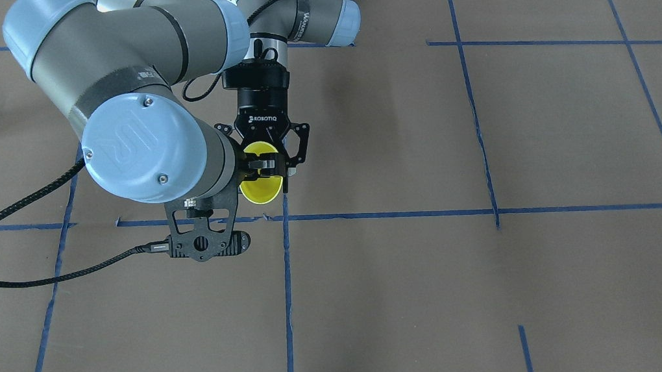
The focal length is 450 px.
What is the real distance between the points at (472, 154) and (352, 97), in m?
0.271
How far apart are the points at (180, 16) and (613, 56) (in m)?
1.015
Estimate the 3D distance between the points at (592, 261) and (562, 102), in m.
0.342
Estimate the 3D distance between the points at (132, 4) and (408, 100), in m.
0.635
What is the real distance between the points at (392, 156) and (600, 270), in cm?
42.9
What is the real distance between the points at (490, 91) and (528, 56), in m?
0.143
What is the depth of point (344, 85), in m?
0.961
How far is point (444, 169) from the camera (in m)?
0.886
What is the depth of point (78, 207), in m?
0.821
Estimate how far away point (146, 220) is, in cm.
81.8
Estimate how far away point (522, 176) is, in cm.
88.9
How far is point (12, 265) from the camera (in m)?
0.780
